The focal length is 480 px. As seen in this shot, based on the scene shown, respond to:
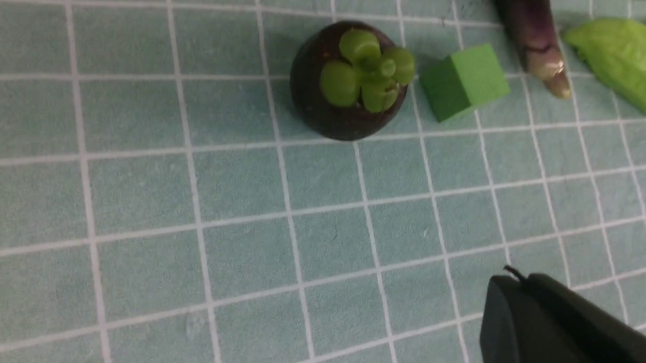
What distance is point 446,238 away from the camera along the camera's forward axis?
307 mm

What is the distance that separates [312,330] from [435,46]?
20.7 centimetres

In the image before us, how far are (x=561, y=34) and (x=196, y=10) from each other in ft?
0.91

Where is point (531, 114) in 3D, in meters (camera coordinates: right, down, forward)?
(0.156, -0.050, 0.359)

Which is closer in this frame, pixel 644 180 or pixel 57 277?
pixel 57 277

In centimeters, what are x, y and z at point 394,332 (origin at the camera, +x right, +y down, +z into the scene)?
(4.2, 8.9, 27.9)

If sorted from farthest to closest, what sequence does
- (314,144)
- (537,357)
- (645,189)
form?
(645,189), (314,144), (537,357)

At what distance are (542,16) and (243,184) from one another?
0.24m

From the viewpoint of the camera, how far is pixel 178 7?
26.5cm

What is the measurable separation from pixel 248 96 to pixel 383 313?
147 mm

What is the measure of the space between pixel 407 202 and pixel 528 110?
0.437 ft

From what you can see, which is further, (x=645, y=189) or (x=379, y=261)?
(x=645, y=189)

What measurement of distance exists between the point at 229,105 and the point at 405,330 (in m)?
0.17

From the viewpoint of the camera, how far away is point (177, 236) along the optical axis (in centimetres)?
24.2

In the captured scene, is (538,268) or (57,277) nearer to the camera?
(57,277)

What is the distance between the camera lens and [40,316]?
21.3 centimetres

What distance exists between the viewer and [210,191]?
9.97 inches

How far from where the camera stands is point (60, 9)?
0.791ft

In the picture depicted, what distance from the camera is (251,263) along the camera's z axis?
0.25m

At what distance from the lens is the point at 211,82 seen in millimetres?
264

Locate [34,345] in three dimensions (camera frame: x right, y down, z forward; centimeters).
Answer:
(-12.5, 7.1, 21.0)

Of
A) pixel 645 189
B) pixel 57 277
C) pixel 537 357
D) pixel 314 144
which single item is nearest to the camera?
pixel 537 357

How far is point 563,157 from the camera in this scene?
36.3 centimetres
